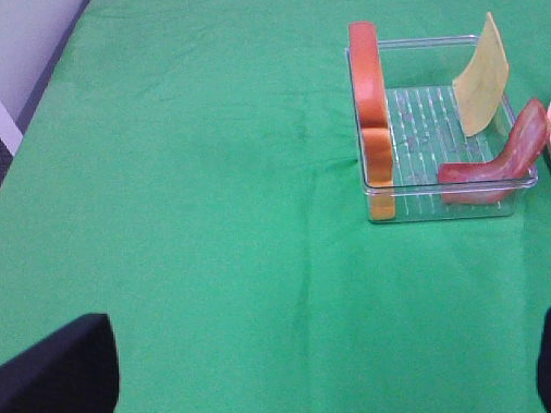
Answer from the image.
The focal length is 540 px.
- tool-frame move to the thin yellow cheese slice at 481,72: 14.8 cm to the right / 1.1 cm up / 40.1 cm forward
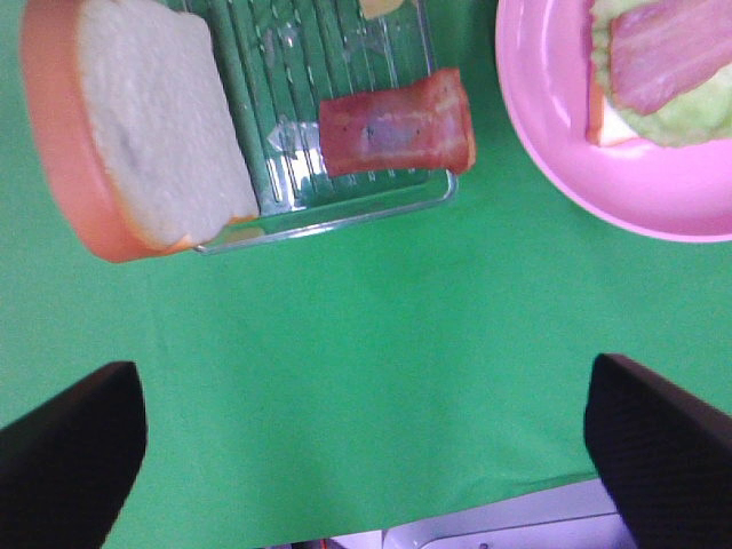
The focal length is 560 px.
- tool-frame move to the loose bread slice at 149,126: 7.7 cm to the left / 4.1 cm up / 10.9 cm forward
